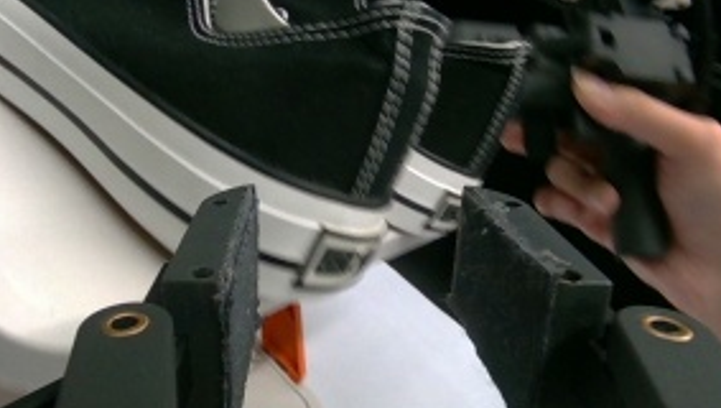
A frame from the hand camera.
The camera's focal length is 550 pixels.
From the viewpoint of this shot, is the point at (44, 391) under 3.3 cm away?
No
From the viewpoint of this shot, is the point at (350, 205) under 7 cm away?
No
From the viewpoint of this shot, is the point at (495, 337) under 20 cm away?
Yes
